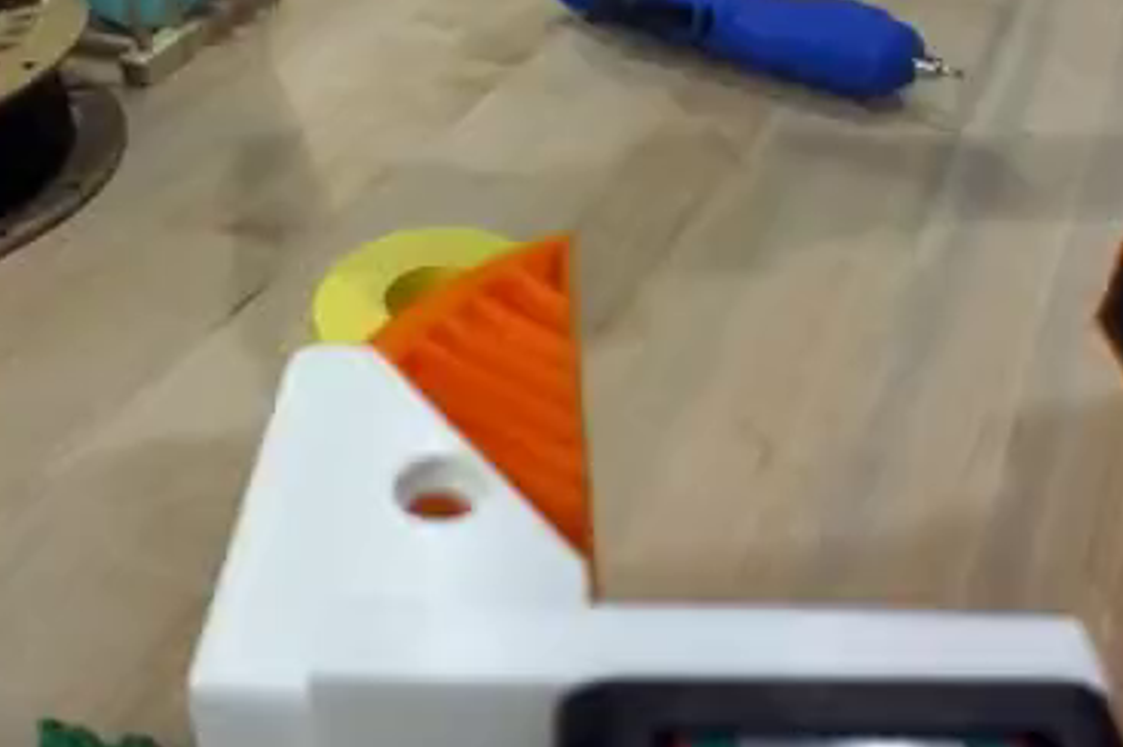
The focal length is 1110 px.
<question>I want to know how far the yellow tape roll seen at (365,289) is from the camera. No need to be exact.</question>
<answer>The camera is 0.43m from the yellow tape roll seen at (365,289).</answer>
